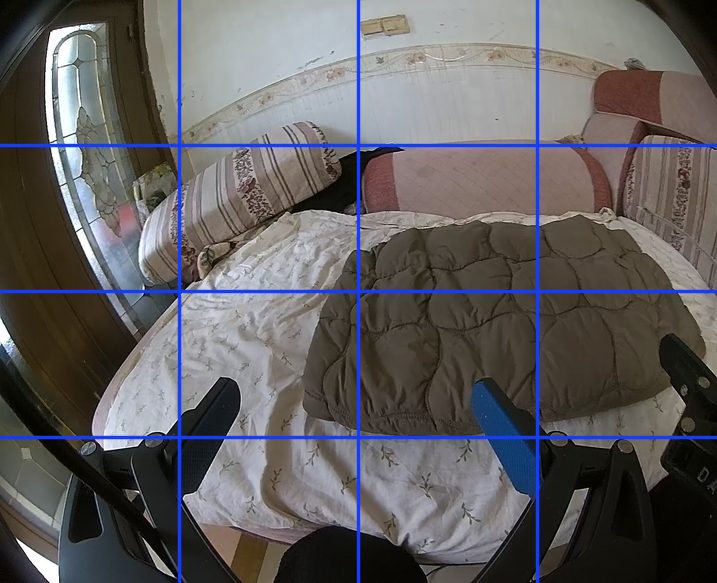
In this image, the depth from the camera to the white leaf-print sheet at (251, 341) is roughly 44 cm.
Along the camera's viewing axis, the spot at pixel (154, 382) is 38 cm out.
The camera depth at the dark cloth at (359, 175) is 82 cm.
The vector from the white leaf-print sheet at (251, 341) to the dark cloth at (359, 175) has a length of 63 cm.
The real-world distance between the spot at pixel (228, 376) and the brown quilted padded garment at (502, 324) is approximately 38 cm.
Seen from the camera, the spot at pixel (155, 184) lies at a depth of 85 cm.
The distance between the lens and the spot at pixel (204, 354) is 44 cm.
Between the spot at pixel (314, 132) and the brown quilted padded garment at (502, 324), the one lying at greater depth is the spot at pixel (314, 132).
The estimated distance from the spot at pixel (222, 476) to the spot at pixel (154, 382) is 27 cm.
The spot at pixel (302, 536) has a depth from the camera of 19 cm.
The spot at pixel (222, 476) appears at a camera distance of 24 cm.
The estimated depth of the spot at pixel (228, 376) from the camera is 38 cm.
